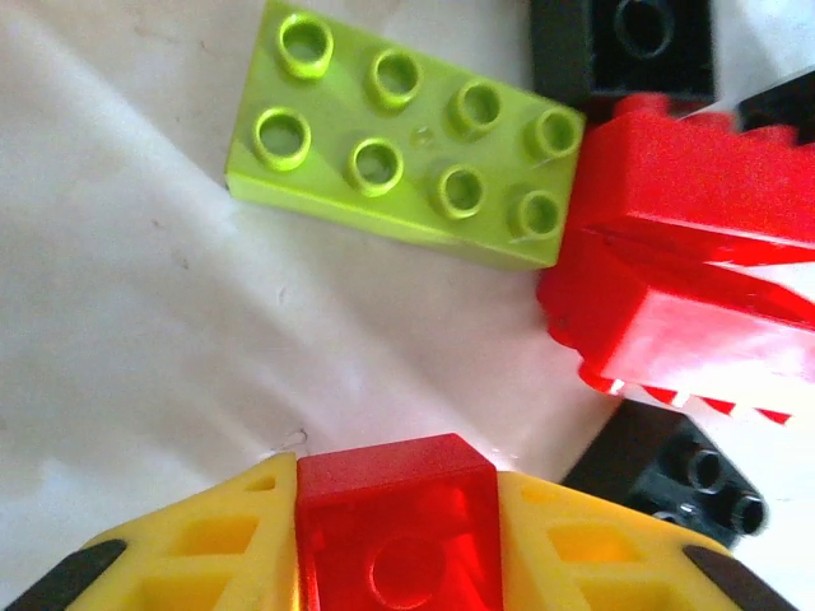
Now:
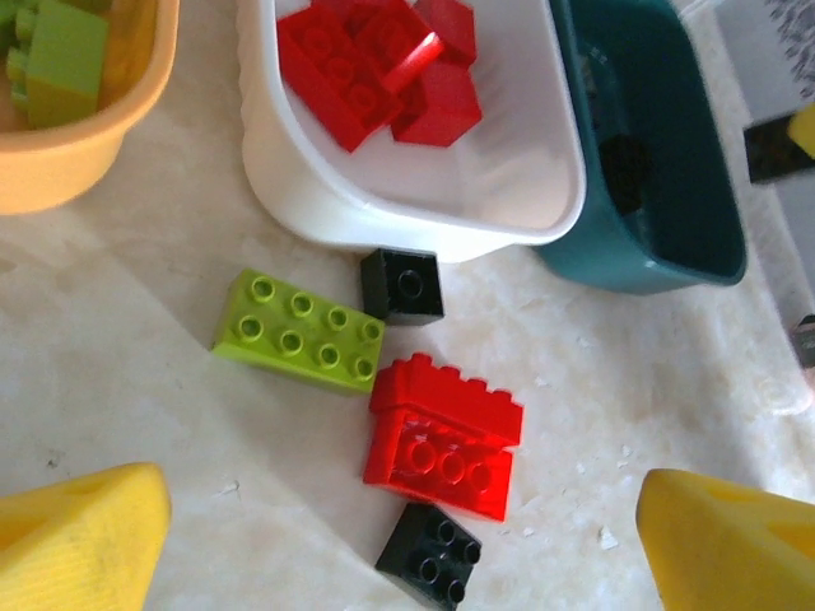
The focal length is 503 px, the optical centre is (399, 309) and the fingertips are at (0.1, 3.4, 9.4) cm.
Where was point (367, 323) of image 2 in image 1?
[546, 116]
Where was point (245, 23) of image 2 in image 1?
out of view
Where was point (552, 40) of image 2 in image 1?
out of view
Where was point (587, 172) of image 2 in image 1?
out of view
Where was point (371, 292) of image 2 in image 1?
[553, 51]
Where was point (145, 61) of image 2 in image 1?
out of view
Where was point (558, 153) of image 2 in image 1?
out of view
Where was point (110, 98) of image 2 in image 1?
out of view
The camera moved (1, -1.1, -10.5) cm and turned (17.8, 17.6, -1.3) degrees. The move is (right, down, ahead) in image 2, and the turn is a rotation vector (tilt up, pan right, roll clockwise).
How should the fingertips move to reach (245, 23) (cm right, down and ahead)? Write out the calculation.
Same point in image 1: out of view, so can't triangulate
Estimated depth ≈ 20.4 cm
Right of the camera ≈ -6.3 cm
Down from the camera ≈ -11.8 cm
Offset = (right, down, depth) − fingertips = (-6.3, -11.8, 20.4) − (0.1, 3.4, 9.4) = (-6.4, -15.2, 11.0) cm
Is that point where the fingertips would close? no
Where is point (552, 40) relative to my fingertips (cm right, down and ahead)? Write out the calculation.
Same point in image 1: out of view, so can't triangulate
Estimated depth ≈ 26.4 cm
Right of the camera ≈ 8.1 cm
Down from the camera ≈ -14.3 cm
Offset = (right, down, depth) − fingertips = (8.1, -14.3, 26.4) − (0.1, 3.4, 9.4) = (8.0, -17.7, 17.0) cm
Is that point where the fingertips would close? no
